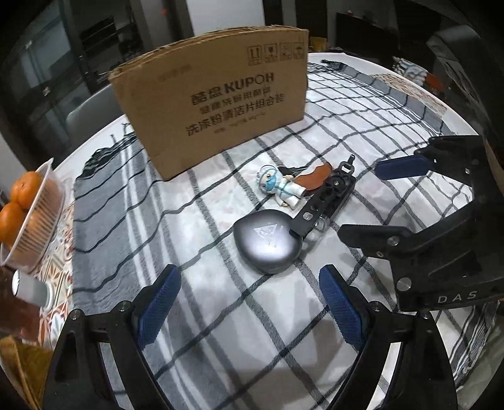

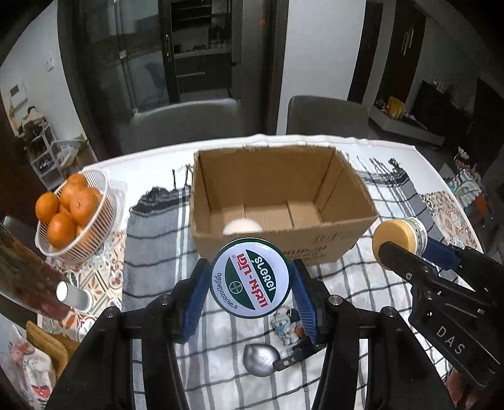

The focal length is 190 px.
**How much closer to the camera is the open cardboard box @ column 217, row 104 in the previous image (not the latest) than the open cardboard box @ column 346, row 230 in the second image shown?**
3.1 centimetres.

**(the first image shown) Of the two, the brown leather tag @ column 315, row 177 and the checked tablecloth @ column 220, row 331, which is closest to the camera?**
The checked tablecloth.

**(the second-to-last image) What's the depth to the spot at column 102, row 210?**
About 22.1 centimetres.

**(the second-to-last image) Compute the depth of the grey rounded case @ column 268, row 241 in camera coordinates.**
About 14.5 centimetres.

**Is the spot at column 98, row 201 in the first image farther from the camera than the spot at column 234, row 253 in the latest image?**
Yes.

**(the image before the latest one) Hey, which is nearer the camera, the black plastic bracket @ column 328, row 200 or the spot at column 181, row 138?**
The black plastic bracket @ column 328, row 200.

